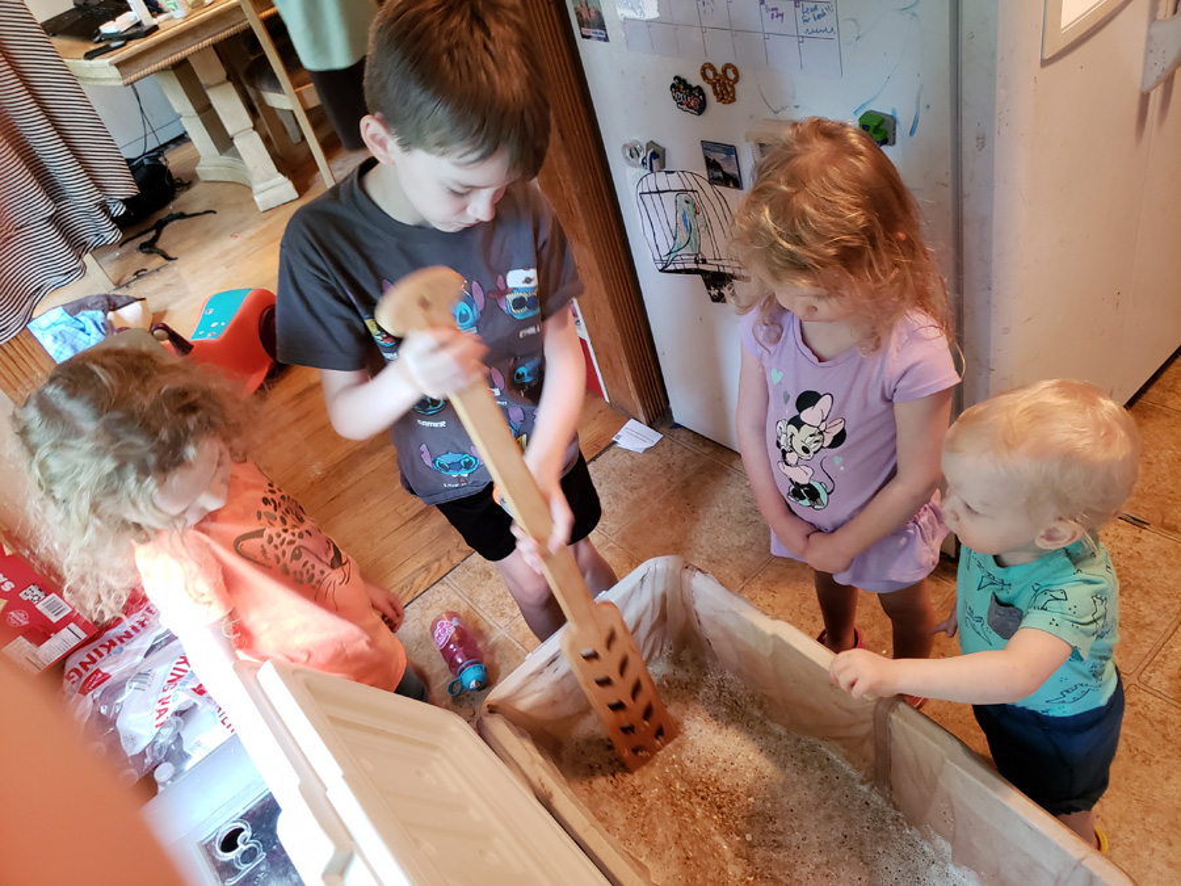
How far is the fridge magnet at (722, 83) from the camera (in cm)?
106.6
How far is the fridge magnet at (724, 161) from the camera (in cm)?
115.5
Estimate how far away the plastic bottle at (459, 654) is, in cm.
140.3
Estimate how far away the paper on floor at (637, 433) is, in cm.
176.3
